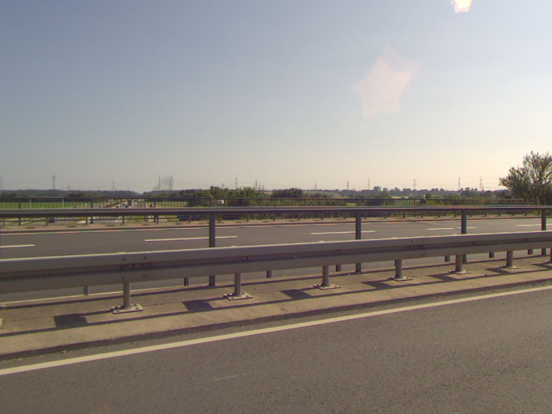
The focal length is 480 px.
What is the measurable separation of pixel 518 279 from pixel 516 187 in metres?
35.2

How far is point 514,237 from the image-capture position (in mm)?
8130

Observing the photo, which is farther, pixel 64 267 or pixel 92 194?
pixel 92 194

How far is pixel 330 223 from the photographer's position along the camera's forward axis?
67.3 feet

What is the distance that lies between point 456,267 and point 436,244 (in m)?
0.90

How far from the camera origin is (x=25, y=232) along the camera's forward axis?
1591 cm

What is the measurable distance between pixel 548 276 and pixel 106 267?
269 inches

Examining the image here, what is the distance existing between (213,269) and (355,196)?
21.0 m

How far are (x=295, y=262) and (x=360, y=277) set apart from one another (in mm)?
1394

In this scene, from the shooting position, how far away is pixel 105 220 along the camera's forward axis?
19.9 meters

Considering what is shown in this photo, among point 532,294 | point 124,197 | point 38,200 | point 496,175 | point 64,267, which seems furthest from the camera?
point 496,175

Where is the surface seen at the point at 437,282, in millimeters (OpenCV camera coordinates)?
(2390, 1064, 6915)

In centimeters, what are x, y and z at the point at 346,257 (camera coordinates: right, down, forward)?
(97, 66, 645)

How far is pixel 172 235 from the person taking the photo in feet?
51.0

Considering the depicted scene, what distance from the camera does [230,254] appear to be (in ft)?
18.9

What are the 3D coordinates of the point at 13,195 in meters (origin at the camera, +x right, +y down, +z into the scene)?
(-9.72, -0.45, 18.62)

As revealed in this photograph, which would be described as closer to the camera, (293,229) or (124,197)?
(293,229)

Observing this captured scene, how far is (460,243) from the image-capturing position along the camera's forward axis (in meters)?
7.50

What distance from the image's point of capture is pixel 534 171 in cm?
3918

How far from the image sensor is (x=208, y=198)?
22.0 meters

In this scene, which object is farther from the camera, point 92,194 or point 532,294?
point 92,194

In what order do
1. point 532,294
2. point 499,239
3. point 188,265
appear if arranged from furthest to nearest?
point 499,239 > point 532,294 > point 188,265

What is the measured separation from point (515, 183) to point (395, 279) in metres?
37.4
